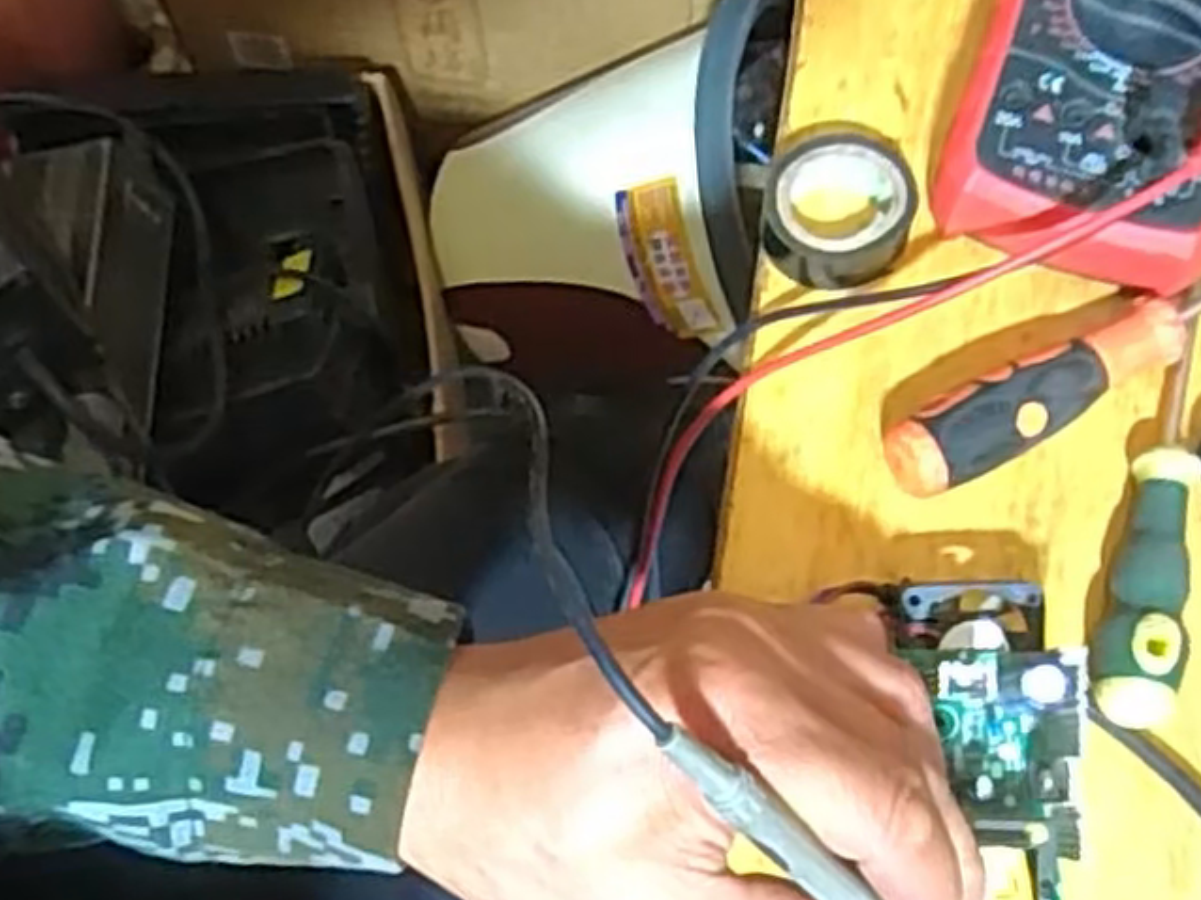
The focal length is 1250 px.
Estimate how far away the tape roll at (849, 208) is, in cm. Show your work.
Edges: (839, 125), (839, 291)
True size ≈ 5.3 cm
Apparent size = 291 - 125 = 166 px
Depth = focal length * true size / apparent size = 1250 * 5.3 / 166 = 39.9 cm
